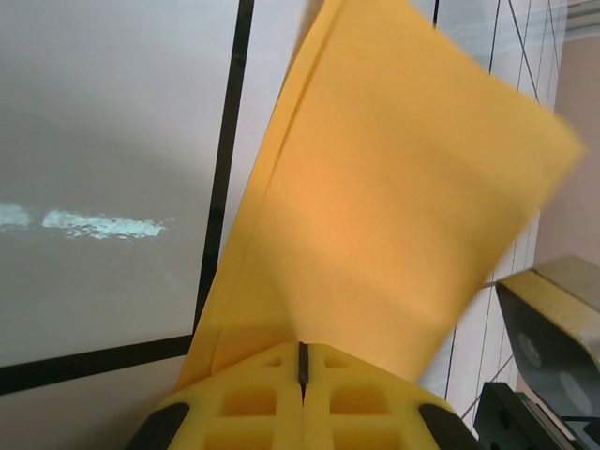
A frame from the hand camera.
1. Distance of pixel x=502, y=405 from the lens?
I'd say 13.7 cm.
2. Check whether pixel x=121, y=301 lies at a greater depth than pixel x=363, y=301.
no
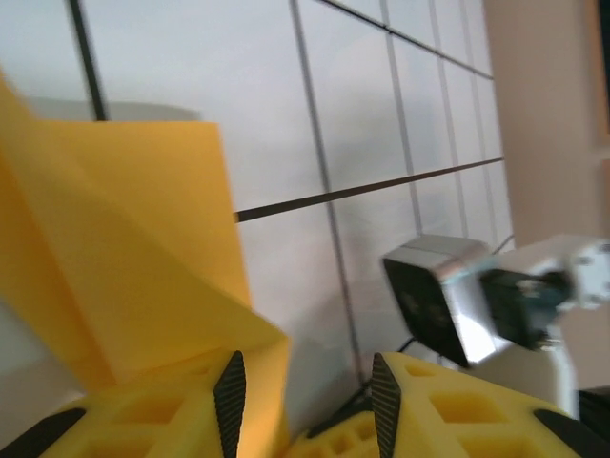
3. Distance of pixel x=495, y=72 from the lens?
I'd say 50.8 cm.
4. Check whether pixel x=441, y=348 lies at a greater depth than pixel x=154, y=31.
yes
